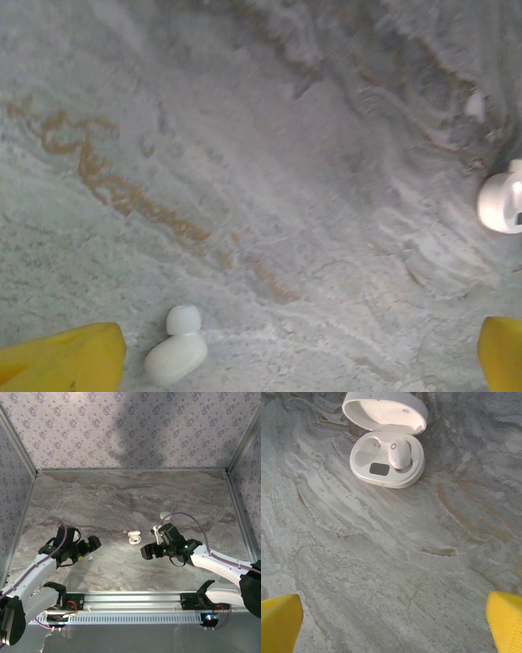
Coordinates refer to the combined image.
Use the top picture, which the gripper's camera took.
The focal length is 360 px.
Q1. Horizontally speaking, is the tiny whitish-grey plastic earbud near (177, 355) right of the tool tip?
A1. no

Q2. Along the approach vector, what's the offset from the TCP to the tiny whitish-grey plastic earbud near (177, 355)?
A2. 1.8 centimetres

